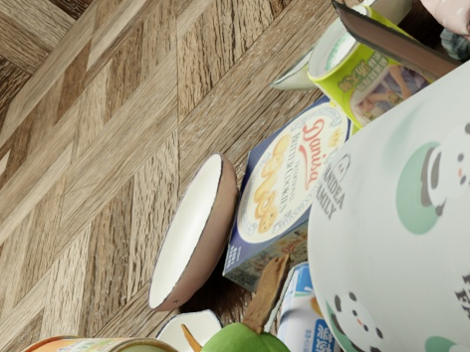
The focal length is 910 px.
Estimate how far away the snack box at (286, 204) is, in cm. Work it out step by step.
Edge pixels: (322, 96), (251, 290)
True size ≈ 20.9 cm
Size in pixels = √((322 - 251)² + (290 - 96)²) = 207 px
Distance from the camera = focal length × true size / size in pixels = 910 × 20.9 / 207 = 91.9 cm
